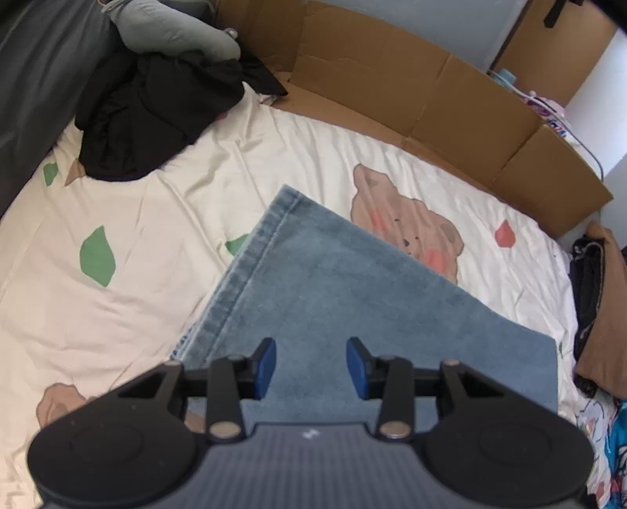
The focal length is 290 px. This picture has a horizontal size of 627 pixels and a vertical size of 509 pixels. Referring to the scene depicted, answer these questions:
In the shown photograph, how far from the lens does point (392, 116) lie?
52.9 centimetres

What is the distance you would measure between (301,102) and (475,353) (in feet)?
1.824

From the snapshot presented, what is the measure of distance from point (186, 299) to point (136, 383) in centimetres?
21.8

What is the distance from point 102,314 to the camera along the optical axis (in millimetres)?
245

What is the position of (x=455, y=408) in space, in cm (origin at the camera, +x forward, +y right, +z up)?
(6.2, 3.7, -3.4)

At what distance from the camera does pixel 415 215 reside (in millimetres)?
403

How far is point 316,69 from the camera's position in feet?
1.685

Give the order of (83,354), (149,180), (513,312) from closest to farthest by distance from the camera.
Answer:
(83,354), (149,180), (513,312)

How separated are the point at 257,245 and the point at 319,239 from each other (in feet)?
0.208

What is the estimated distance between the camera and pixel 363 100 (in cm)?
53.0

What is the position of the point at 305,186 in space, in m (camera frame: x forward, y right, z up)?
(0.381, -0.008, 0.121)

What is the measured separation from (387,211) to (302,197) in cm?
17.0

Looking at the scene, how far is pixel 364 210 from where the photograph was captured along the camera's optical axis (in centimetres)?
38.4

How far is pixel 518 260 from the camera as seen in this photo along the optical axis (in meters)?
0.434

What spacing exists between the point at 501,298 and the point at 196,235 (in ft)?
1.450

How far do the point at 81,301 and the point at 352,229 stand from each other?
11.95 inches

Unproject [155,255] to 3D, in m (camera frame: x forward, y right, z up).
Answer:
(0.287, -0.173, 0.022)

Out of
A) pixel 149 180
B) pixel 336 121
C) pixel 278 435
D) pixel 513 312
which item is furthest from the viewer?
pixel 336 121

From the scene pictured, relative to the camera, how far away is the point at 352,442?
5.5 centimetres

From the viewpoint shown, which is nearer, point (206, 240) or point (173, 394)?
point (173, 394)

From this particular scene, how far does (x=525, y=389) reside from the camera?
0.298 metres

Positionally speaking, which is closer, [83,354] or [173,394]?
[173,394]

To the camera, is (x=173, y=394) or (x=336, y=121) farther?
(x=336, y=121)
